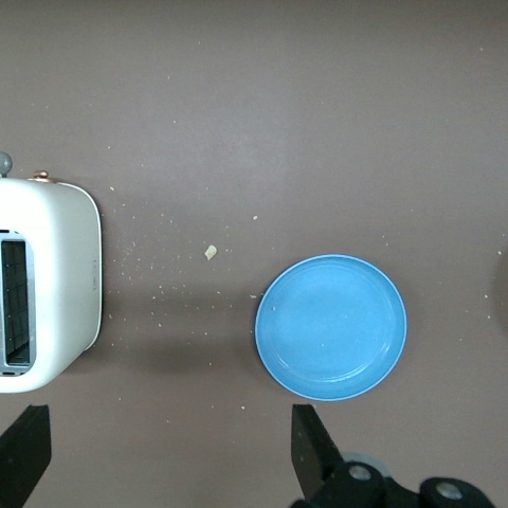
Suppose two grippers wait at opposite side edges of the image. Which one, left or right, has the longer reach to the white toaster? right
In an unaltered print of this photo, which half, left or right, should you tell a friend to check for the white toaster? left
